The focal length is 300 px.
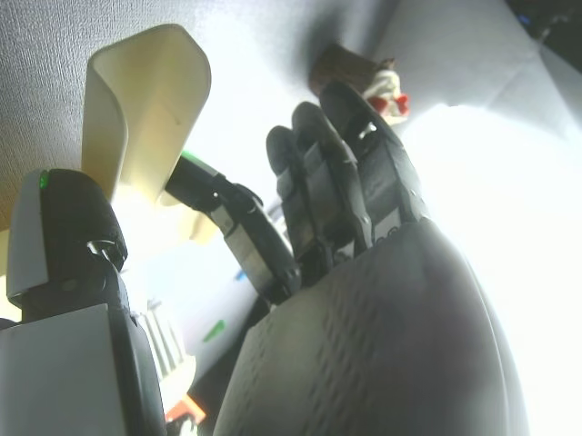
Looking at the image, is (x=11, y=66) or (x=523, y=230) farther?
(x=523, y=230)

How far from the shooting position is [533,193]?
282 mm

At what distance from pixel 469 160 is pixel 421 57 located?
0.110 meters

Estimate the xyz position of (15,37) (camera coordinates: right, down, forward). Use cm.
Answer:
(-9.6, -6.4, 9.3)

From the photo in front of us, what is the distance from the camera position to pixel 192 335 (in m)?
0.482

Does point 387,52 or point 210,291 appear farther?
point 210,291

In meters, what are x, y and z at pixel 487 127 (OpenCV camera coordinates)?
(0.161, -0.096, 0.272)

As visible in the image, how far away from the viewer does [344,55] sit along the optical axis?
244 mm

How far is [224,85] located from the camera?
0.601 feet

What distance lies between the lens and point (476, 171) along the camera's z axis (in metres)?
0.303

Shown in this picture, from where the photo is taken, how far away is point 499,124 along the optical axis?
0.266 metres

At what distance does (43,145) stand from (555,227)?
0.389m

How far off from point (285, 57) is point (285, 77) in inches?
0.68

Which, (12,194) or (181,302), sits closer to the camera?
(12,194)

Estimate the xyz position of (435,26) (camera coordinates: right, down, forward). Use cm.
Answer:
(11.1, -18.5, 26.7)

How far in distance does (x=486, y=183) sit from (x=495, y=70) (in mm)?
106

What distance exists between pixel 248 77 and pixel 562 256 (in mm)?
341

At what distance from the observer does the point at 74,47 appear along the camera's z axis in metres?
0.109

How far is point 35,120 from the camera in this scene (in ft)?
0.376

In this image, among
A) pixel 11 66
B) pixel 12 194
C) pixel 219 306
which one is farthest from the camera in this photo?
pixel 219 306

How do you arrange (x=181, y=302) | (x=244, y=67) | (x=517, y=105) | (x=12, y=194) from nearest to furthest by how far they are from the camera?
(x=12, y=194) → (x=244, y=67) → (x=517, y=105) → (x=181, y=302)

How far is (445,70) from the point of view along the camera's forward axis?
0.895ft

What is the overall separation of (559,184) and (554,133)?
0.048m
